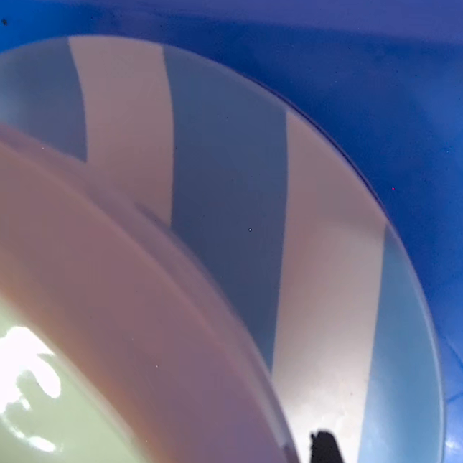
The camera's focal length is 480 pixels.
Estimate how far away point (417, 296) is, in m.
0.127
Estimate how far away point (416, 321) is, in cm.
12.9
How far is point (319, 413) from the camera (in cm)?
14.4
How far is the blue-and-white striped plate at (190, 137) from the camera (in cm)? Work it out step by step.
Real size ≈ 15.2 cm
Edge pixels: (57, 39), (442, 448)
Size in the image = √((442 − 57)² + (448 − 39)²) = 562 px
Distance = focal length × real size / size in the image = 480 × 15.2 / 562 = 13.0 cm
